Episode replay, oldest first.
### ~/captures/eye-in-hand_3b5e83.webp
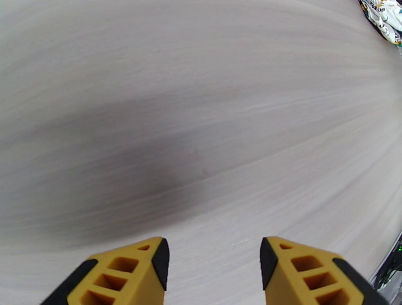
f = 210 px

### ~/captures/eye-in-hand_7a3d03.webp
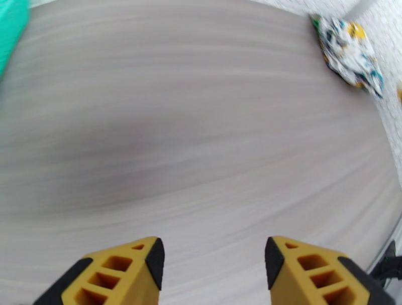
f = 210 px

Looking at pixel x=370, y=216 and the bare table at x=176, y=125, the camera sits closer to the bare table at x=176, y=125.
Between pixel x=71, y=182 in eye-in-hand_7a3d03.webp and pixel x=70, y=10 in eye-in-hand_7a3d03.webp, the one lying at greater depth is pixel x=70, y=10 in eye-in-hand_7a3d03.webp.
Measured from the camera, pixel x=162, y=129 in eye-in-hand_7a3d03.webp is 9.8 in away.
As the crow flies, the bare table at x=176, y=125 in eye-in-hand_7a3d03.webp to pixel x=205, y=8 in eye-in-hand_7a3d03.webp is 11.5 in.
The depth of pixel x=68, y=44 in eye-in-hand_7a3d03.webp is 9.3 in.
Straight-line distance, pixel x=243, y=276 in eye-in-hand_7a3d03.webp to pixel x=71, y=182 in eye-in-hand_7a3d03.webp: 9.0 in.
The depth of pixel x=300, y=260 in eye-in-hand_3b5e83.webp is 2.7 in.
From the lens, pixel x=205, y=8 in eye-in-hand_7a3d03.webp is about 14.6 in away.
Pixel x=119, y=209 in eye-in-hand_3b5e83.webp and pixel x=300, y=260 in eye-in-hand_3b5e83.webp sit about 4.1 in from each other.
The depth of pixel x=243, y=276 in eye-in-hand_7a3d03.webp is 8.7 in.
